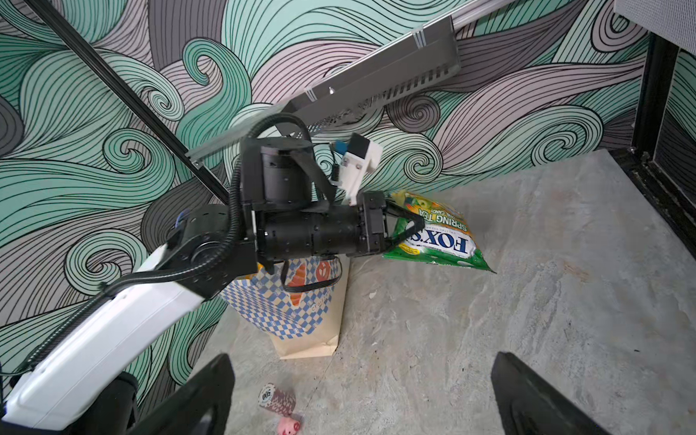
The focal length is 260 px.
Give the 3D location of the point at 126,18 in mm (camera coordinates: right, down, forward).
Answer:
(-546, -463, 684)

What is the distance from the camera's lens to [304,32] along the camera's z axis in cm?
60.1

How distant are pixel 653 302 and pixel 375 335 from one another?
45.5 centimetres

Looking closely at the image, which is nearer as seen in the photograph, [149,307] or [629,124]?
[149,307]

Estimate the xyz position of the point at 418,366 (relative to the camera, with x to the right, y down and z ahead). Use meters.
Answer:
(0.130, 0.256, 0.475)

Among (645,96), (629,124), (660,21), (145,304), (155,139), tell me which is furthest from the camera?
(155,139)

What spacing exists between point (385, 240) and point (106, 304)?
284 mm

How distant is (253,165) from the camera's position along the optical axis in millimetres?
253

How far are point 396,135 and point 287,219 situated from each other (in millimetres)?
520

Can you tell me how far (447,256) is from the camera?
13.06 inches

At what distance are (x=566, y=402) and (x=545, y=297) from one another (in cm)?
48.1

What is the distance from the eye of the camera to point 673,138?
479 mm

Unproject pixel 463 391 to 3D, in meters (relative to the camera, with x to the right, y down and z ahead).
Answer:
(0.188, 0.263, 0.414)

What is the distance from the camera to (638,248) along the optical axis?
0.418m

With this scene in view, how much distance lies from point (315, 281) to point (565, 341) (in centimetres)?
42.5

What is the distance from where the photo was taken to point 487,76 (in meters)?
0.565

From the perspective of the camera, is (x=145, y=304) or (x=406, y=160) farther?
(x=406, y=160)

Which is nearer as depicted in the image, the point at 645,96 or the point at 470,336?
the point at 470,336

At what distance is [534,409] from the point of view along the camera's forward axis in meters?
0.069

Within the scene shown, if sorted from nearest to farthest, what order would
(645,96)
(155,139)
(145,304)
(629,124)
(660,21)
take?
(145,304) < (660,21) < (645,96) < (629,124) < (155,139)

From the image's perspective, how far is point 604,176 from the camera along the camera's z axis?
1.756 feet

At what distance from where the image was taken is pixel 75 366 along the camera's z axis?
251mm

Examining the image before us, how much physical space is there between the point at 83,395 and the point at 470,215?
69.8cm
